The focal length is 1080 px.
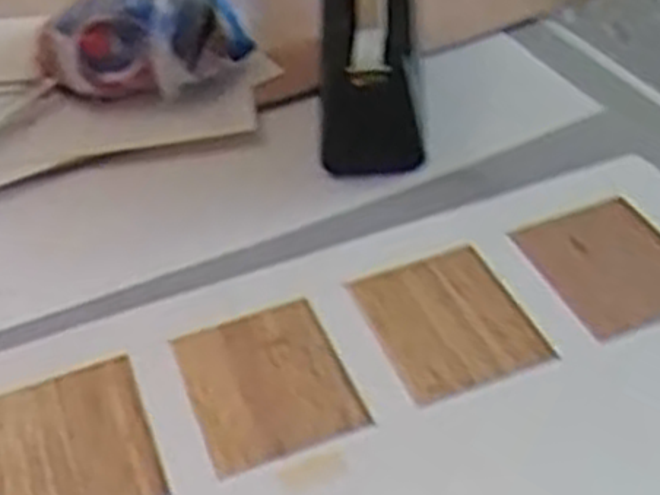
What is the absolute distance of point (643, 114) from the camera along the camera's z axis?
813mm

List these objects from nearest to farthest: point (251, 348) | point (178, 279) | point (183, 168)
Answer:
point (251, 348), point (178, 279), point (183, 168)

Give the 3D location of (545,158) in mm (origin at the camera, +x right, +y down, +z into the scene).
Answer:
(159, -66, 790)

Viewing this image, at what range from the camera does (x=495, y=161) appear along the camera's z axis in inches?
31.35

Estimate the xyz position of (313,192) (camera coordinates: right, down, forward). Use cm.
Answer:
(-1.2, -4.0, 77.4)

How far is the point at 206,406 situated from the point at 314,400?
0.061 m

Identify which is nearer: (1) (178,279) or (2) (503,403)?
(2) (503,403)

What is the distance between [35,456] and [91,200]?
0.247 metres

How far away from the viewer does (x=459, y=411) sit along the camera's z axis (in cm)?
58.8

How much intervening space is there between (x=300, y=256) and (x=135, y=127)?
0.216 meters

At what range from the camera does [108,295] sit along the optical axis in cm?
70.8

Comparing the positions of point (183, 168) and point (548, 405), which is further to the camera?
point (183, 168)

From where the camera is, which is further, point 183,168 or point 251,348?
point 183,168

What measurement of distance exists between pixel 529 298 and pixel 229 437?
201mm

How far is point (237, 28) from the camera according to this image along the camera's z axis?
869 mm

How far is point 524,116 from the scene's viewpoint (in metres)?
0.838

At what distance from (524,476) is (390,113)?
30.0cm

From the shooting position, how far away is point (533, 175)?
0.766 metres

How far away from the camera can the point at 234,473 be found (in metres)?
0.567

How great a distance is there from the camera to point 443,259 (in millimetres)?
696

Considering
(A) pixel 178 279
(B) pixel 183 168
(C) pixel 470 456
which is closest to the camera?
(C) pixel 470 456

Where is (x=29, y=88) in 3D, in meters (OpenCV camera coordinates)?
(-0.242, -0.128, 0.864)

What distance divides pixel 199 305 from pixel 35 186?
0.659 feet
